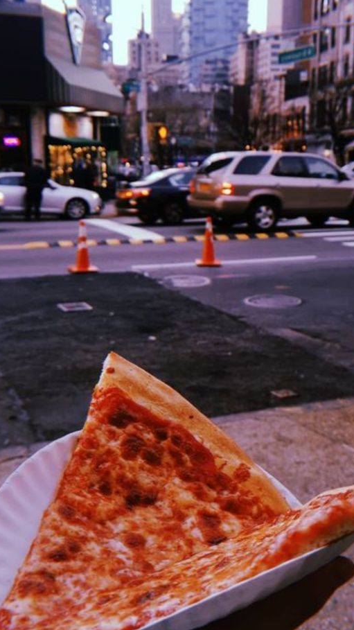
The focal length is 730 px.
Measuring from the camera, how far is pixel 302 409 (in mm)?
5145

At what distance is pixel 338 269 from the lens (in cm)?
1238

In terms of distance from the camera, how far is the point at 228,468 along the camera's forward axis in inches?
47.2

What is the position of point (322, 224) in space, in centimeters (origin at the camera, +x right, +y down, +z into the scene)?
(402, -249, 2014)

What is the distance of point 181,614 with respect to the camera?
29.9 inches

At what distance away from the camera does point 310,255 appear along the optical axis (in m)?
14.0

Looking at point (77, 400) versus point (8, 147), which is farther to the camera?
point (8, 147)

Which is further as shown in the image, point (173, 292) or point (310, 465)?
point (173, 292)

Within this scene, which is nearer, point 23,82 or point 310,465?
point 310,465

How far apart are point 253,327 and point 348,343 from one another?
1126mm

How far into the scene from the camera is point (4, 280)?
11.2 metres

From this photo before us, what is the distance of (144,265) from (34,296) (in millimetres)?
3347

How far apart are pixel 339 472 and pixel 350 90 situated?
6561cm

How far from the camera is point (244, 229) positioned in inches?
775

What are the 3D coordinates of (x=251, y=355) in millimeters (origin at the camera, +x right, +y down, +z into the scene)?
(688, 379, 6751)

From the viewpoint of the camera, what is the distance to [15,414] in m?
5.10

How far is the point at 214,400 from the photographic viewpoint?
5.40 m

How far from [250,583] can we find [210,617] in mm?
69

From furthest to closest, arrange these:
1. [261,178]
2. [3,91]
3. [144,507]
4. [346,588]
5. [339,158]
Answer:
[339,158] > [3,91] > [261,178] > [346,588] > [144,507]

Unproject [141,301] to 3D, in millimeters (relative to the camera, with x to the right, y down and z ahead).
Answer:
(-456, -179, 9475)

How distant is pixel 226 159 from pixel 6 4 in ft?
47.3

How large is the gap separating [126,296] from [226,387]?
4.25 m

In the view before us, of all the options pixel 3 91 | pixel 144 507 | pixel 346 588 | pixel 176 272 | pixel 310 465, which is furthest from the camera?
pixel 3 91
